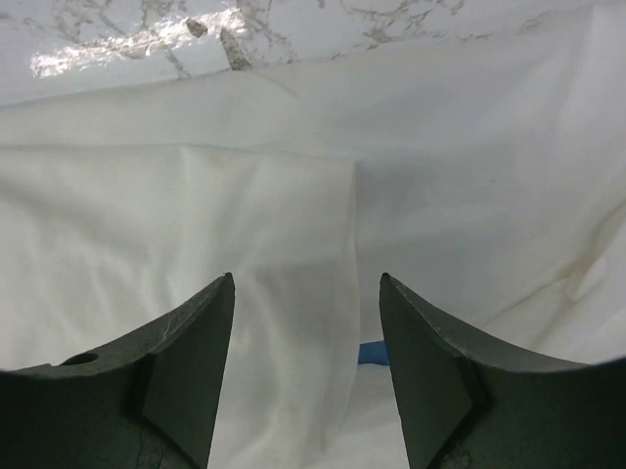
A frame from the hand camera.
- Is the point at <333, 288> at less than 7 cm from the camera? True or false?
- False.
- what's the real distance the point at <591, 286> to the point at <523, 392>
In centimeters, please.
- 16.0 cm.
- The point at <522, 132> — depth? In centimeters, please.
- 16.8 cm.
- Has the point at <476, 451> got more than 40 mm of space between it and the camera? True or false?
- True.
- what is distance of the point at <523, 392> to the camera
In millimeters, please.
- 50 mm.
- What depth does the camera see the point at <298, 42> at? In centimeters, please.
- 15.6 cm.
